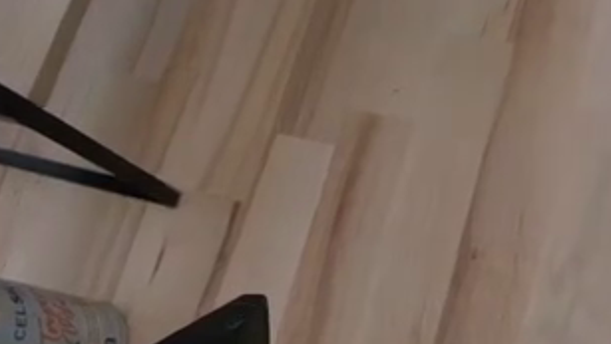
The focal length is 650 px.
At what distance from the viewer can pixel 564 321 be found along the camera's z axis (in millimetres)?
343

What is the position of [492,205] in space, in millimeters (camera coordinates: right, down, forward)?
(112, 20, 376)

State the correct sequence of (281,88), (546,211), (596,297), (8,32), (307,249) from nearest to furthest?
(8,32) → (596,297) → (546,211) → (307,249) → (281,88)

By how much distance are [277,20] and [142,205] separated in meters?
0.156

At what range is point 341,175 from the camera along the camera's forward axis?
0.410 meters

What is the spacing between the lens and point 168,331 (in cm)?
41.0

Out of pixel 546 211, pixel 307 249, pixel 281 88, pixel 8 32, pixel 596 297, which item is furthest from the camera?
pixel 281 88

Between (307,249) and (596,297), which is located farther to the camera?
(307,249)

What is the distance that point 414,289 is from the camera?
37.3cm

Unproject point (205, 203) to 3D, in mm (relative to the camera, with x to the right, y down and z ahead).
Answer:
(-63, 21, 431)

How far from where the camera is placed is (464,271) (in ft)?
1.208

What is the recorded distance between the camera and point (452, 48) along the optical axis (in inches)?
16.36

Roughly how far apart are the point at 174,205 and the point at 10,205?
0.123 meters

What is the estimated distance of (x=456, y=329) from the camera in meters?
0.359

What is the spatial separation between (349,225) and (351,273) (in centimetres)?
3.0

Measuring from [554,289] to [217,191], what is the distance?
0.220m

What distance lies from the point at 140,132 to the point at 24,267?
11.8 cm

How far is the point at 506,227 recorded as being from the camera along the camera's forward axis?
36.9 cm

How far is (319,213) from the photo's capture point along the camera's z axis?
15.98 inches

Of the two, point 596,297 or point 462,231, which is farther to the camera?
point 462,231

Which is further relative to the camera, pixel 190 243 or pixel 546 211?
pixel 190 243

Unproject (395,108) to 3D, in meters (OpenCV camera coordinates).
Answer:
(0.058, -0.040, 0.414)

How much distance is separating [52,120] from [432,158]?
0.211 metres
